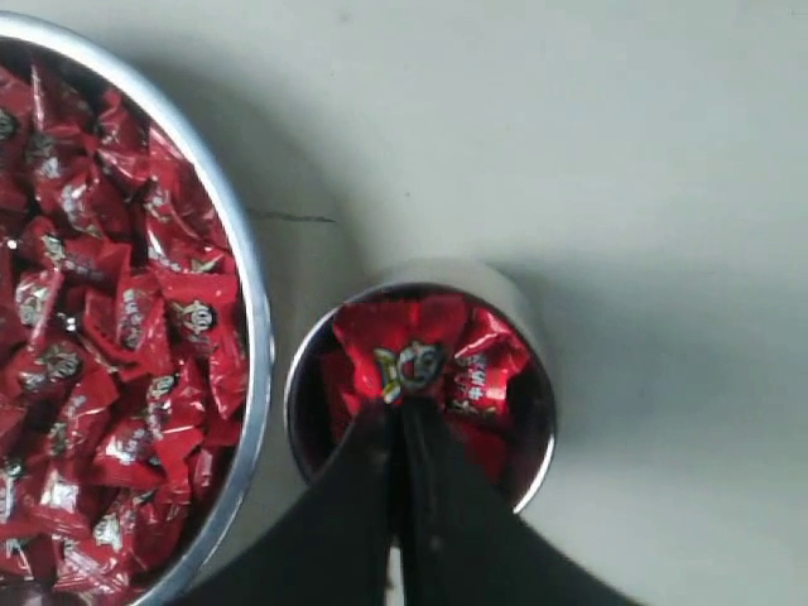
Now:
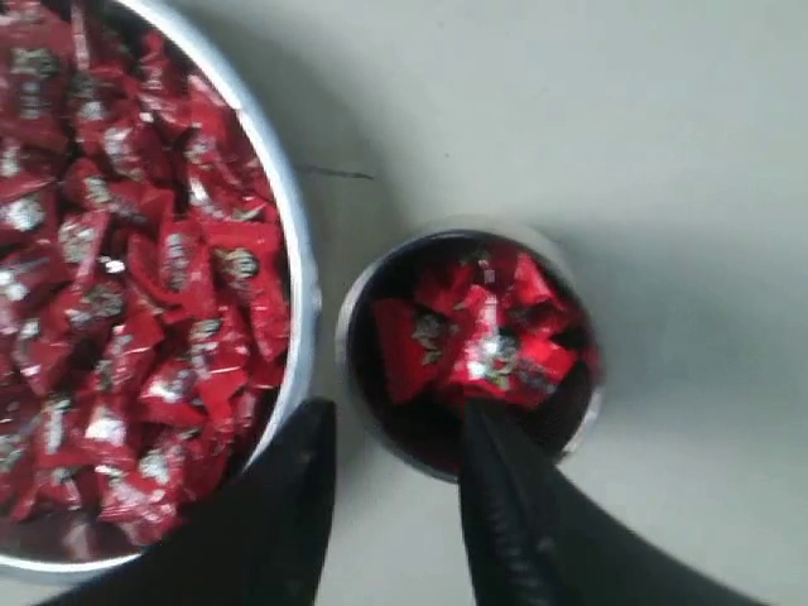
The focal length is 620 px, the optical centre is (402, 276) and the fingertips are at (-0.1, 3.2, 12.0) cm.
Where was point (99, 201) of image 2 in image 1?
[55, 259]
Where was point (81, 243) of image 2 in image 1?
[37, 302]
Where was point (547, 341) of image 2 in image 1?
[503, 382]
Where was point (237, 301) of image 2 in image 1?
[195, 355]
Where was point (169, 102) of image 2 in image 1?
[127, 157]
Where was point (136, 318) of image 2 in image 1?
[91, 378]
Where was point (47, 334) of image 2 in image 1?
[2, 398]
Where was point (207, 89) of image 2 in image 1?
[165, 141]
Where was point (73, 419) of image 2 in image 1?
[26, 486]
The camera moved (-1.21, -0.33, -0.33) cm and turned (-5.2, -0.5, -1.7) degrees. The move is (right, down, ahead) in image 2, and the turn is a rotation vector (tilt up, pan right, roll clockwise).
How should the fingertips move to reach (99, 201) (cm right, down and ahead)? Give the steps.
Match in image 1: (55, 259)
Lens distortion: small
Without the rotation = (55, 259) rotated by (5.2, 0.5, 1.7) degrees = (61, 192)
Shift in x = 61 - 99 = -38 px
Pixels from centre = 61 - 402 = -341 px
Depth = (focal length * move right - pixels from centre * move ahead) / shift = (620 * (-1.21) - (-341) * (-0.33)) / (-38) = (-750.2 - 112.53) / (-38) = -862.73 / (-38) = 22.7 cm
Right of the camera = (x - centre x) * depth / focal length = (99 - 402) * 22.7 / 620 = -11.1 cm
Down from the camera = (y - centre y) * depth / focal length = (201 - 276) * 22.7 / 620 = -2.7 cm
From the fingertips = (right, down, depth) - fingertips = (-11.1, -2.7, 22.7) - (-0.1, 3.2, 12.0) = (-11.0, -5.9, 10.7) cm
Would closing now pinch that exact spot? no
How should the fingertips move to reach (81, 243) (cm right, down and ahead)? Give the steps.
Match in image 1: (37, 302)
Lens distortion: small
Without the rotation = (37, 302) rotated by (5.2, 0.5, 1.7) degrees = (44, 235)
Shift in x = 44 - 81 = -37 px
Pixels from centre = 44 - 402 = -358 px
Depth = (focal length * move right - pixels from centre * move ahead) / shift = (620 * (-1.21) - (-358) * (-0.33)) / (-37) = (-750.2 - 118.14) / (-37) = -868.34 / (-37) = 23.5 cm
Right of the camera ~ -12.0 cm
Down from the camera ~ -1.2 cm
From the fingertips = (right, down, depth) - fingertips = (-12.0, -1.2, 23.5) - (-0.1, 3.2, 12.0) = (-11.9, -4.4, 11.5) cm
Would closing now pinch that exact spot? no
